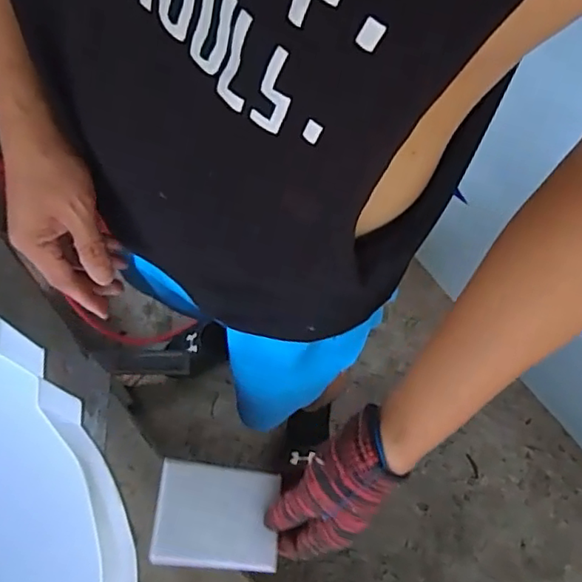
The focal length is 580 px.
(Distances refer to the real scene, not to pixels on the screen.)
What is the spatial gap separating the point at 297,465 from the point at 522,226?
991 millimetres

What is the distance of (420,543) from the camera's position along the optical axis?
49.05 inches

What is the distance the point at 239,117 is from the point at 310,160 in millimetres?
40

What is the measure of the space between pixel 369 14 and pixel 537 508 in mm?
1299

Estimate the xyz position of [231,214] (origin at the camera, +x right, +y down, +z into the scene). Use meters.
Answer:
(-0.037, -0.046, 0.368)

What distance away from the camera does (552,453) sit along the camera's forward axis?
132.2 centimetres

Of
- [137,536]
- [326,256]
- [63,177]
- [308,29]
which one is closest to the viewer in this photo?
[308,29]

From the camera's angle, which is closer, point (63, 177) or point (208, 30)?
point (208, 30)

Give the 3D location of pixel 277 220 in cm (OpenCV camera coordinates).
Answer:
(-0.8, -4.0, 35.1)

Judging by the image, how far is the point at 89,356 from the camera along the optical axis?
2.136 ft

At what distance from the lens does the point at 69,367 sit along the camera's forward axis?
25.46 inches

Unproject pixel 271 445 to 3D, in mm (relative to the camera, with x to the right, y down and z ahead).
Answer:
(-48, 364, 1317)

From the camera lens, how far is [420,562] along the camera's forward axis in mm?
1227

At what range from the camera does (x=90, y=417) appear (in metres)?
0.620

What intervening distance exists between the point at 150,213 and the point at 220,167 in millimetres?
126

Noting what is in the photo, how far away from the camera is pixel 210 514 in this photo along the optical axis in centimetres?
46.2

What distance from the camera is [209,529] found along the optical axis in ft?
1.498

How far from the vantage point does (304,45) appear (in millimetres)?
245

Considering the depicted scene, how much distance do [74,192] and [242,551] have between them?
0.311m

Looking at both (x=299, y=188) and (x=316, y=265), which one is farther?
(x=316, y=265)

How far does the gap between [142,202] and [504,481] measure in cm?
116.2

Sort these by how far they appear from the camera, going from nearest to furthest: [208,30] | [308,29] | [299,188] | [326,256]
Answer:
[308,29]
[208,30]
[299,188]
[326,256]

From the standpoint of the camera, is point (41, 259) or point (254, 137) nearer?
point (254, 137)
